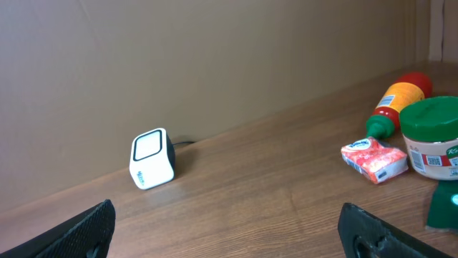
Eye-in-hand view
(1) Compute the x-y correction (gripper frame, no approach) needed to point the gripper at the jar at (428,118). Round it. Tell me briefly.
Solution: Shift 23 centimeters right and 3 centimeters down.
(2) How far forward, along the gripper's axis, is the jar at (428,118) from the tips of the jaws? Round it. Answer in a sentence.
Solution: The axial distance from the jaws to the jar at (428,118) is 18 centimeters.
